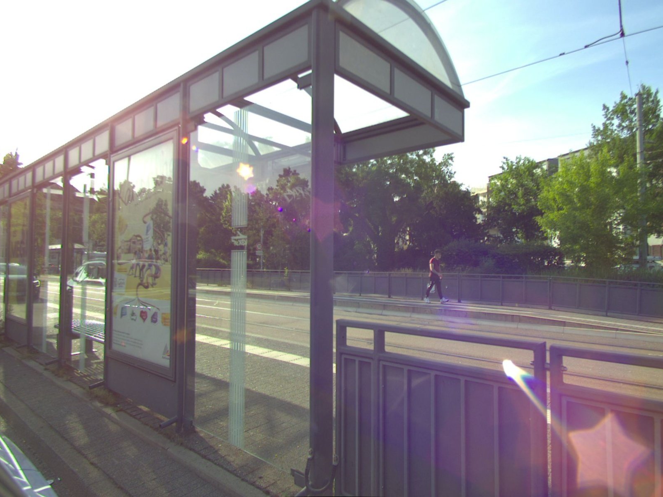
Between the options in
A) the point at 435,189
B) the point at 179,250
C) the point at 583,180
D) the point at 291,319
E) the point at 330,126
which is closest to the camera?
the point at 330,126

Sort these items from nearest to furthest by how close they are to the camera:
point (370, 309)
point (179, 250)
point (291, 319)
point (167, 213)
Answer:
point (179, 250)
point (167, 213)
point (291, 319)
point (370, 309)

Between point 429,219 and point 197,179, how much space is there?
2924cm

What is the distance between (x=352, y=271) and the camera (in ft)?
104

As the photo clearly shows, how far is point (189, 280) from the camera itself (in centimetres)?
293

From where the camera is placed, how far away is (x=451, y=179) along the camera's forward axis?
40950 millimetres

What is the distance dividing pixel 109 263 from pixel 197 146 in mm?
1481

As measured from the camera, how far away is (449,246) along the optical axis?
27345 millimetres

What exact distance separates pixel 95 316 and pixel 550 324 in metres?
10.6

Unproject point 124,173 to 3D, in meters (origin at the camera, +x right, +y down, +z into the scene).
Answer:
(-1.85, -0.65, 3.72)

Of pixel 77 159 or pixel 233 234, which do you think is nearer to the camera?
pixel 233 234

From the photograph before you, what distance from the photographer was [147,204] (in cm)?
338

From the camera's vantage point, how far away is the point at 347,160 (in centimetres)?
432

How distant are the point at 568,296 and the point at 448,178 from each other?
1245 inches

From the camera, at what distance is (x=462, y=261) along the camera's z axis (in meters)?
25.9

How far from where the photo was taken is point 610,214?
74.4 feet

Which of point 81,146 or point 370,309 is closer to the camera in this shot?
point 81,146

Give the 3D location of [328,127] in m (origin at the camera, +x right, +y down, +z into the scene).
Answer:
(-0.01, -0.61, 2.12)

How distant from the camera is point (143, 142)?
136 inches

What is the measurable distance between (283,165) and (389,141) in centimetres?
152

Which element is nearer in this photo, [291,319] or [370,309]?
[291,319]

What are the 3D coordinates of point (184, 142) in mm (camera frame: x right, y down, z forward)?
(-1077, -755, 3036)

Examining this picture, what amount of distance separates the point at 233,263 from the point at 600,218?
2322cm
